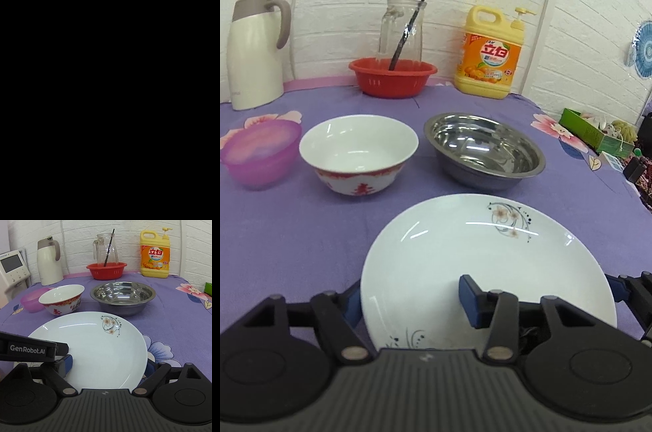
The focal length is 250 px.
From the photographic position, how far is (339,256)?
0.598 feet

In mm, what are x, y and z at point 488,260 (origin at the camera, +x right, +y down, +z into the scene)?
(40, 33, 182)

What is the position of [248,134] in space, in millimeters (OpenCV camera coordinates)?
(-225, -99, 222)

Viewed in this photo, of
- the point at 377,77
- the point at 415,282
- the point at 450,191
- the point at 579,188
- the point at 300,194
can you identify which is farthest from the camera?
the point at 377,77

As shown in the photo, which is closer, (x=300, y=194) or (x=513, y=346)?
(x=513, y=346)

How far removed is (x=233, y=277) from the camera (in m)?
0.144

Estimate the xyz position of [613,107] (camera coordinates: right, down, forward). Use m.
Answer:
(0.800, -0.490, 0.816)

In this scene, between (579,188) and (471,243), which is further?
(579,188)

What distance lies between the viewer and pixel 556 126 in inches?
19.93

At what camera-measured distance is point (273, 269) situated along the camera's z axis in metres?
0.161

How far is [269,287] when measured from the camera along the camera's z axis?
5.88 inches

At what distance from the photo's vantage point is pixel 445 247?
6.96 inches

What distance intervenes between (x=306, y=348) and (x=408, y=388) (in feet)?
0.102

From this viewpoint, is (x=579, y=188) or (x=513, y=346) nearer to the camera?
(x=513, y=346)

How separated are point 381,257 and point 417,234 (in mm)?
34

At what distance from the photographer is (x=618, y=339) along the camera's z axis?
55 millimetres

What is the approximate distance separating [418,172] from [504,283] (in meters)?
0.159

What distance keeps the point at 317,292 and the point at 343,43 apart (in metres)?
0.570

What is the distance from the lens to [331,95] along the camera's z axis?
16.84 inches

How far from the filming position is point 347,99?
41.6cm

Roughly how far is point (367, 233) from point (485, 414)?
7.14 inches

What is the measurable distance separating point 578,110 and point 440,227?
92.9cm

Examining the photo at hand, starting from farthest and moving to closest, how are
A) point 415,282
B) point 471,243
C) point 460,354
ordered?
point 471,243 > point 415,282 > point 460,354
